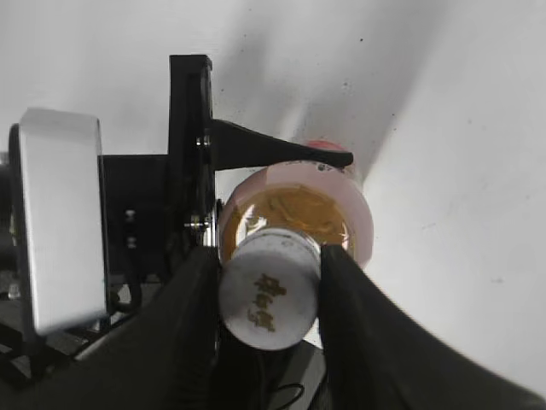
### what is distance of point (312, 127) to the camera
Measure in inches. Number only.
12.4

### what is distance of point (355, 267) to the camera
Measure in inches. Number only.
4.0

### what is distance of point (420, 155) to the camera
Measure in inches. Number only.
12.0

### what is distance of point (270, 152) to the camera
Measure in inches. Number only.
7.5

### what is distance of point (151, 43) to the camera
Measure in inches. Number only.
12.8

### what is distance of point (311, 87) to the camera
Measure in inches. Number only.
12.2

